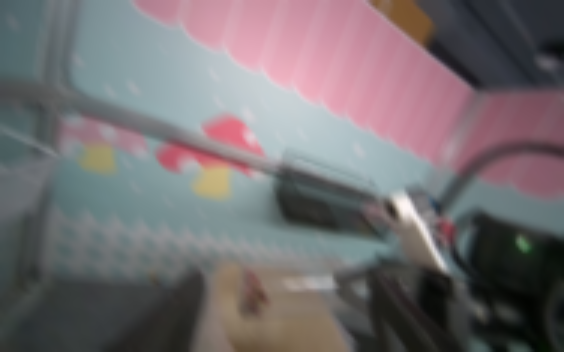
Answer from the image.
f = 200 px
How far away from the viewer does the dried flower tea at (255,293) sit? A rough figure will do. 20 centimetres
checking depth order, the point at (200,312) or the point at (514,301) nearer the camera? The point at (200,312)
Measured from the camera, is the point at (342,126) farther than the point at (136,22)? Yes
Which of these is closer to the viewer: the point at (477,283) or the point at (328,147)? The point at (477,283)
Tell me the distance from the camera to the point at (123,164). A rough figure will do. 50 centimetres
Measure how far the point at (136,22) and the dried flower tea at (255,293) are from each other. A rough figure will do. 56 centimetres
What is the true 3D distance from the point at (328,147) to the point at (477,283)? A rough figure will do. 50 centimetres
